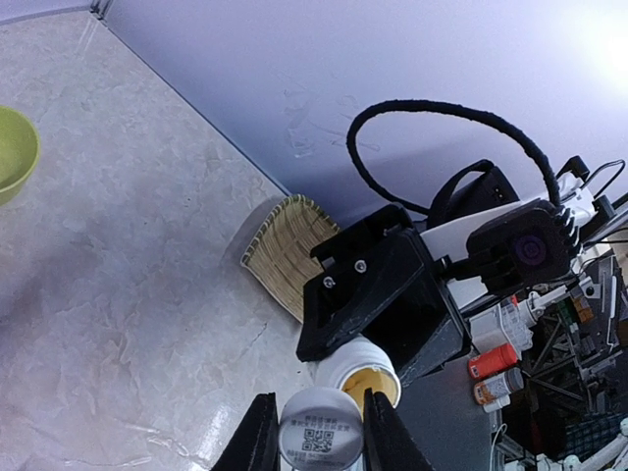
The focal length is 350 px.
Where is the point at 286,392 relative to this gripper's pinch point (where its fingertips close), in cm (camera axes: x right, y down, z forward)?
(-3.4, 12.7, 27.4)

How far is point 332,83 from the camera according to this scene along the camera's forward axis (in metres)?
0.545

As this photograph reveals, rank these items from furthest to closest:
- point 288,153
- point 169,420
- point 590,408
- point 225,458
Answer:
point 590,408 → point 288,153 → point 169,420 → point 225,458

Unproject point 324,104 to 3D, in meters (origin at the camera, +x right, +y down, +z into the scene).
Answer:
(0.016, -0.226, 0.568)

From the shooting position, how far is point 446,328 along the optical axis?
160 mm

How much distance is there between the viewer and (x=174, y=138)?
0.464m

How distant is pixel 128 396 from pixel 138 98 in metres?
0.415

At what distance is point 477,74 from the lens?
1.557 feet

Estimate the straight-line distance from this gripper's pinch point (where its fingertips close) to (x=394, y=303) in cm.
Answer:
9.7

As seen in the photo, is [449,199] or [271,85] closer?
[449,199]

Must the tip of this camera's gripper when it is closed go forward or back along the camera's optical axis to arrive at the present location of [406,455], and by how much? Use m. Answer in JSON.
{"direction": "back", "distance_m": 0.034}

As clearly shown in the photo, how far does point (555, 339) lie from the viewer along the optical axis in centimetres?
310.3

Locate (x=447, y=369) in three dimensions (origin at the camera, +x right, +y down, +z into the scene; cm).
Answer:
(27.2, 27.3, 64.1)

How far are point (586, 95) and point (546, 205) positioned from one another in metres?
0.524

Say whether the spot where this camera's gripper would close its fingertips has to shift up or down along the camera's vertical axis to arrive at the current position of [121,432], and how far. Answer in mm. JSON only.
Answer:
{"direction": "down", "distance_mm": 113}

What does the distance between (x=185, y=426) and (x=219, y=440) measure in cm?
3.6

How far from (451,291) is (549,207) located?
0.082 m

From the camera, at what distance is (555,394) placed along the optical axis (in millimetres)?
2584

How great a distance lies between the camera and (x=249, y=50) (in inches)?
21.30

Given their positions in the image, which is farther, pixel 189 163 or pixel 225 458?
pixel 189 163

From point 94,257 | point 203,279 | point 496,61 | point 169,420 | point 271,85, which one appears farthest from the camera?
point 271,85

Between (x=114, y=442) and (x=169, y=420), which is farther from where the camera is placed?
(x=169, y=420)

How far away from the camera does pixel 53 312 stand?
23.7cm

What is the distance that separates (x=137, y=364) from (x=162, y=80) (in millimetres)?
461

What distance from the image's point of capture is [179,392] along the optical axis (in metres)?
0.285

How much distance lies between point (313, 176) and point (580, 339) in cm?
378.0

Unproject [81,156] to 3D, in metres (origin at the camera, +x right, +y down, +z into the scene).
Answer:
(-0.272, -0.093, 0.334)
